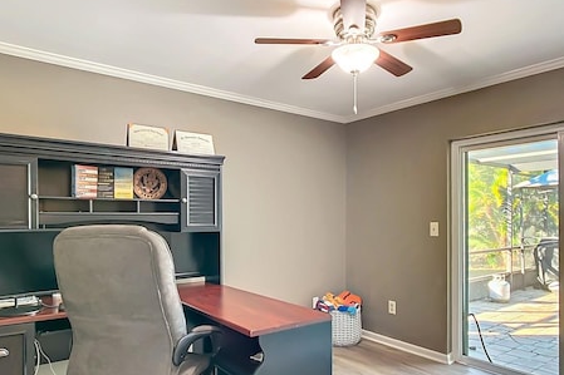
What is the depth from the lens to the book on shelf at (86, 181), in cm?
272.4
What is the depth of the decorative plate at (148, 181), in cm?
302.7
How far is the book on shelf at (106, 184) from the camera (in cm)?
282.1
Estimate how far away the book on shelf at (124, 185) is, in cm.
286.3
